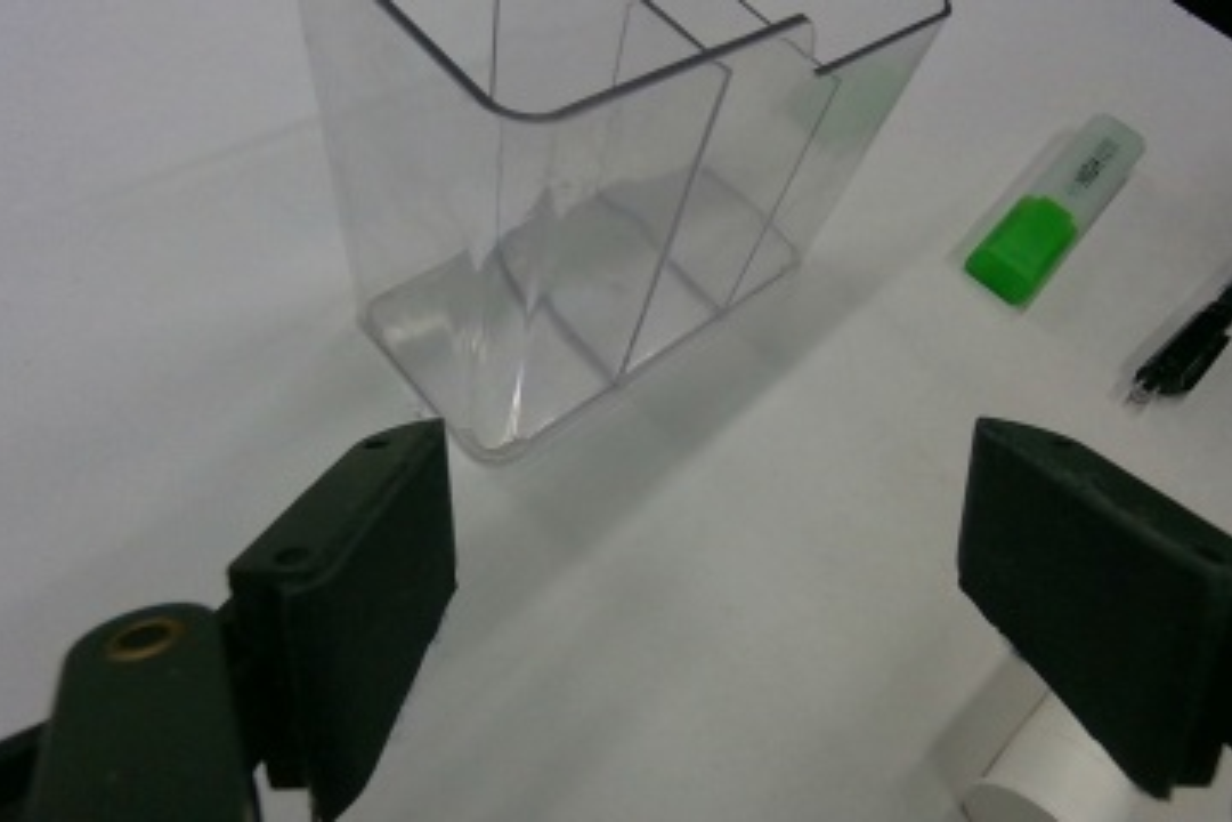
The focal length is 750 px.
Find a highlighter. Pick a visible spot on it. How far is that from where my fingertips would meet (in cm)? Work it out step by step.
Where the fingertips would meet: pixel (713, 460), depth ≈ 11.4 cm
Highlighter: pixel (1014, 258), depth ≈ 24.5 cm
Ahead = object depth - fingertip depth = 24.5 - 11.4 = 13.1 cm
Right of the fingertips ≈ 11.1 cm
Down from the fingertips ≈ -5.8 cm
Straight-line distance = √(ahead² + right² + down²) = √(13.1² + 11.1² + (-5.8)²) = 18.1 cm
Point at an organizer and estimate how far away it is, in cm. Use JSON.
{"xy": [597, 152], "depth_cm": 11.0}
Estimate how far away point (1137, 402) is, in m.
0.242
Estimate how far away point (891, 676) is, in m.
0.176
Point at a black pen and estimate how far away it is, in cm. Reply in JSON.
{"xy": [1182, 361], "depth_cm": 24.3}
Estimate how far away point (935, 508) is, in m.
0.203
